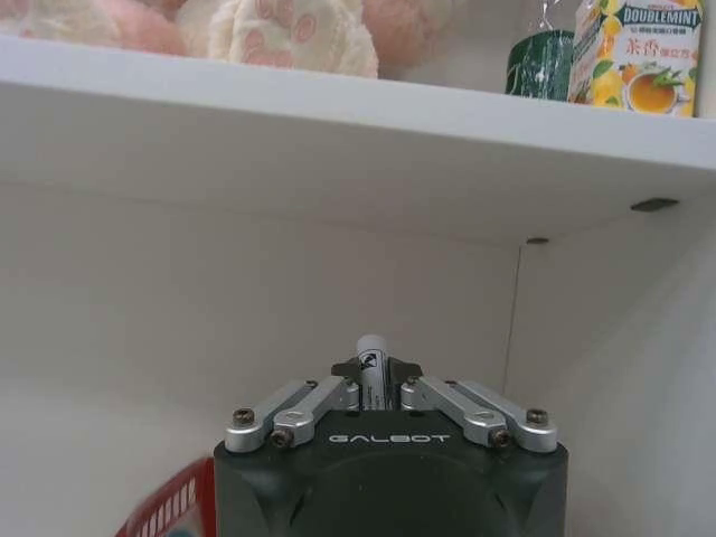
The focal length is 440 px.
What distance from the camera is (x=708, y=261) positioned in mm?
171

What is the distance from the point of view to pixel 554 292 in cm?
30.8

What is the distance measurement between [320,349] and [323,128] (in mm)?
256

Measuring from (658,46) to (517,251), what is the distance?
0.708 feet

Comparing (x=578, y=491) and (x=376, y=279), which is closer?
(x=578, y=491)

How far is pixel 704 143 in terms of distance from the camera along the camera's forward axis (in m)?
0.153

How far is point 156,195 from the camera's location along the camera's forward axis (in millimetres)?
360

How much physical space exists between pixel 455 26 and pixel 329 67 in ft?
0.526

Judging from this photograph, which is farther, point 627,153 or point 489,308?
point 489,308

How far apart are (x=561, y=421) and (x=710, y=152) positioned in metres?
0.182

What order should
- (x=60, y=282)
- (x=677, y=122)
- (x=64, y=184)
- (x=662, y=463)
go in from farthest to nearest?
(x=60, y=282), (x=64, y=184), (x=662, y=463), (x=677, y=122)

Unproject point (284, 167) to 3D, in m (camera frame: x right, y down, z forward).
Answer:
(-0.034, -0.054, 0.224)

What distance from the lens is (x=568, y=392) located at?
0.269 m

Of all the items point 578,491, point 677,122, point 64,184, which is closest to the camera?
point 677,122

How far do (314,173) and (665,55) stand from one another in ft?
0.544

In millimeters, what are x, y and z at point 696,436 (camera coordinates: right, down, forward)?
(132, 63, 166)

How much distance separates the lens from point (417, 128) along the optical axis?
0.156 metres

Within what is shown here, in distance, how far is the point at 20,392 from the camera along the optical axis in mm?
392

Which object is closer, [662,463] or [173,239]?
[662,463]

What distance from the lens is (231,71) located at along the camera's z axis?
158mm

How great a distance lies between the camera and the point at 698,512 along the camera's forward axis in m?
0.161

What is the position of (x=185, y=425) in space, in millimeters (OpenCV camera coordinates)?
(-148, 136, 387)
